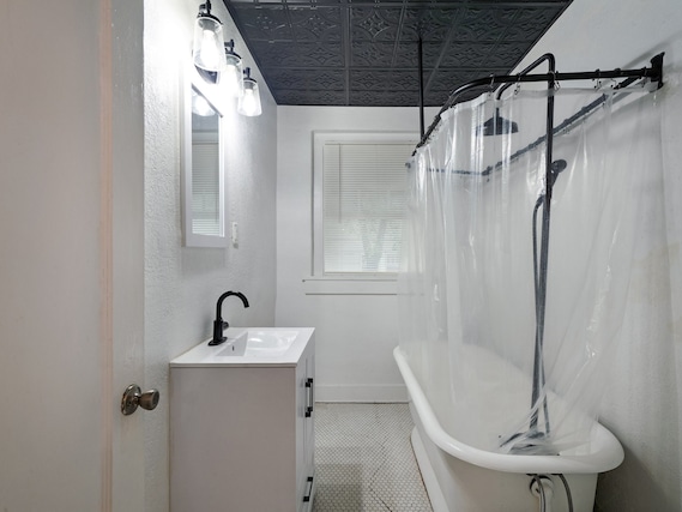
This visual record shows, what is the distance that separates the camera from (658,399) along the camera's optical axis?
98cm

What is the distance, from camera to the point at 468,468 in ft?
3.43

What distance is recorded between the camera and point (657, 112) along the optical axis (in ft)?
3.23

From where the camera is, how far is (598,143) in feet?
3.26

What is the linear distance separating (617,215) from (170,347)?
5.31 ft

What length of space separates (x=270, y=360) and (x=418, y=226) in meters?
1.00

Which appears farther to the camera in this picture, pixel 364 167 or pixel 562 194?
pixel 364 167

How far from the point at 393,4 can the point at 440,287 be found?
4.66ft

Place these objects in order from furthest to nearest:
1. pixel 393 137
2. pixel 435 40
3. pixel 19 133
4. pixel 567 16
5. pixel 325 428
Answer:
1. pixel 393 137
2. pixel 325 428
3. pixel 435 40
4. pixel 567 16
5. pixel 19 133

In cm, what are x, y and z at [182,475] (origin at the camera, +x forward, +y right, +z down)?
(106, -54, 75)

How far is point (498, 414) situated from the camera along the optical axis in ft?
3.57

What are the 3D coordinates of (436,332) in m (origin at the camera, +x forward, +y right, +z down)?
(1.37, 0.45, 0.35)

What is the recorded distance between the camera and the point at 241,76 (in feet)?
4.96

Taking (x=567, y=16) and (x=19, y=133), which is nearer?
(x=19, y=133)

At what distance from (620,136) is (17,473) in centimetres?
177

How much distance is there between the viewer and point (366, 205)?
258cm

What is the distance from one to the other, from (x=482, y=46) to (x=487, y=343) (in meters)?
1.78

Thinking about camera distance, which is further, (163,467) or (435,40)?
(435,40)

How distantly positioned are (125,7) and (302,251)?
2.01m

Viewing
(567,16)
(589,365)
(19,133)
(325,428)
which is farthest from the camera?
(325,428)

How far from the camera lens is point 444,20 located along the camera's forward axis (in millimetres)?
1597

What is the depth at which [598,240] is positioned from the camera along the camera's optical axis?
39.4 inches

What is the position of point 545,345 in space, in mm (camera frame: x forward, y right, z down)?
(1047, 739, 323)
